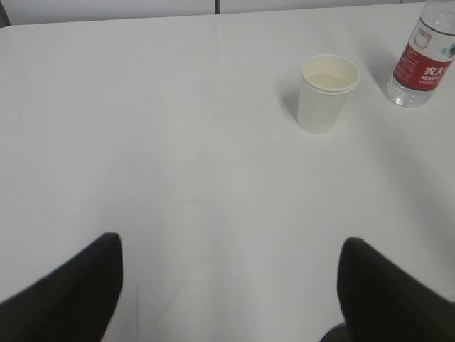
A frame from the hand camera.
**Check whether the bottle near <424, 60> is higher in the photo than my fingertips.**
Yes.

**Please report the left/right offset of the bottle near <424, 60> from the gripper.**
Right 248 mm.

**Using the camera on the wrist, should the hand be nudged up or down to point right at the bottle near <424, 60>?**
Up.

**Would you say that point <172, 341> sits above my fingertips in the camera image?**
No.

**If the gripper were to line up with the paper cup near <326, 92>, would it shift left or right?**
Right.

